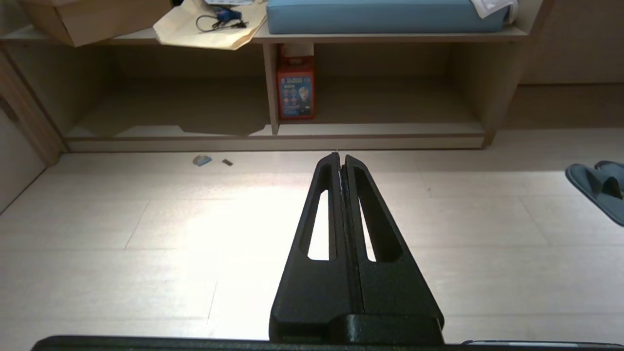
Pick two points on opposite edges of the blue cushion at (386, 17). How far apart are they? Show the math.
True span ≈ 70.3 cm
Endpoints: (267, 17), (504, 17)
Span in pixels = 504 - 267 = 237 px
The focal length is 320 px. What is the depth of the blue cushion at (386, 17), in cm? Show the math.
Distance = focal length × true span / span in pixels = 320 × 70.3 / 237 = 94.9 cm
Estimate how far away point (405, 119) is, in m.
1.250
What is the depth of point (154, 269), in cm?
85.0
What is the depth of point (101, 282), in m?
0.822
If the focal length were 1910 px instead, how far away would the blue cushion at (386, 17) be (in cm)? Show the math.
Distance = focal length × true span / span in pixels = 1910 × 70.3 / 237 = 566.6 cm
